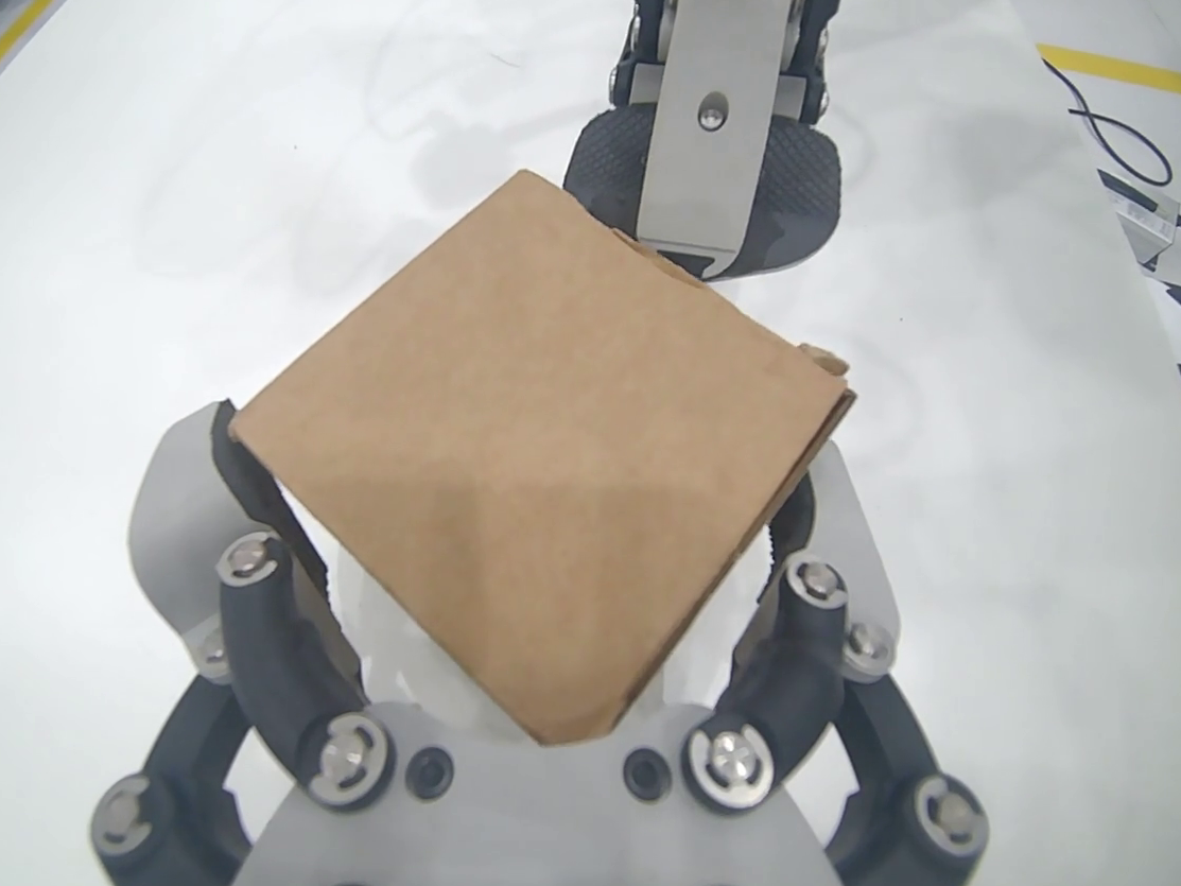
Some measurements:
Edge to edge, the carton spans 8.3 centimetres.
